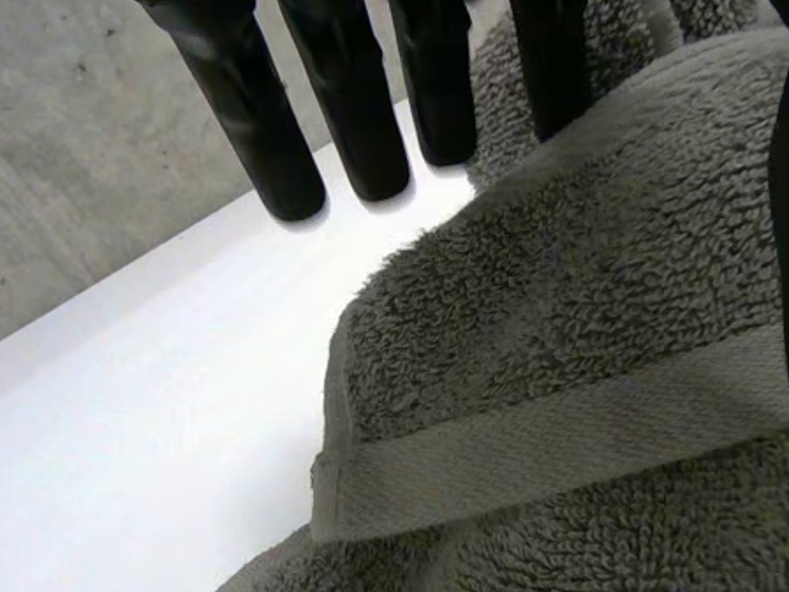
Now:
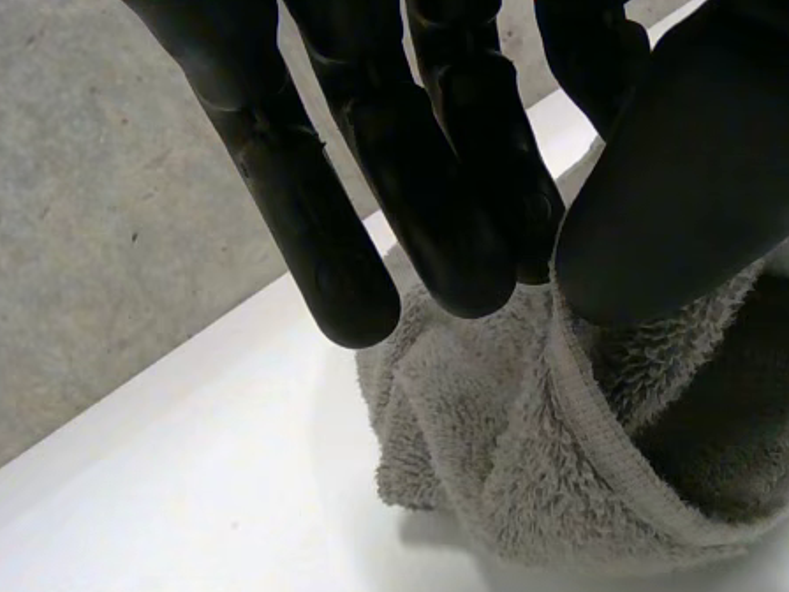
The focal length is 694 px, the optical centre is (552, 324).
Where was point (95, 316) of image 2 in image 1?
out of view
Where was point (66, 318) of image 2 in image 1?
out of view
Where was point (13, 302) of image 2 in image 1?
out of view
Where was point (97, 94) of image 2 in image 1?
out of view
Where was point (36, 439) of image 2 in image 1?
out of view
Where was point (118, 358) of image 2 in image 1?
out of view
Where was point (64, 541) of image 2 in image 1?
out of view
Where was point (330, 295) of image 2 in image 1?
moved
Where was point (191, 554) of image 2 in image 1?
out of view
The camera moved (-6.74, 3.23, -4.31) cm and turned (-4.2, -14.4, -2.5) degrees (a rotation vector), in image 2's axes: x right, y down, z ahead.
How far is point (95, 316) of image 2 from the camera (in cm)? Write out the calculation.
Match in image 1: out of view, so can't triangulate
Depth ≈ 59.9 cm
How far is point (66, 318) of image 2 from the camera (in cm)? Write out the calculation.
Match in image 1: out of view, so can't triangulate
Depth ≈ 58.7 cm
